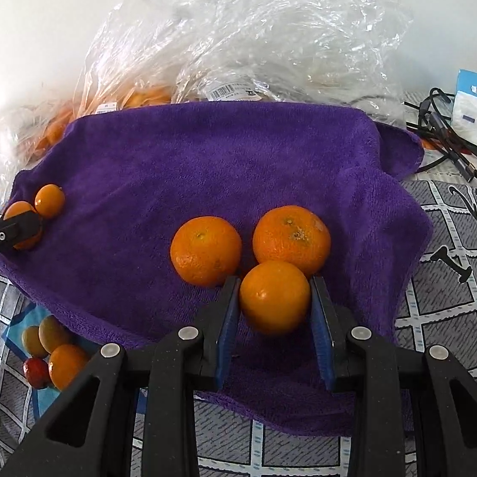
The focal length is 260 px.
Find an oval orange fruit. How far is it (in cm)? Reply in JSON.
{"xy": [275, 289], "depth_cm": 10.1}
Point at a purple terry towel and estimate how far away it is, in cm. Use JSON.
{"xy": [138, 172], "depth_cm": 21.5}
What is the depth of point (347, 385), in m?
0.064
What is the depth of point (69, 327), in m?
0.100
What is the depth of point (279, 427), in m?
0.088
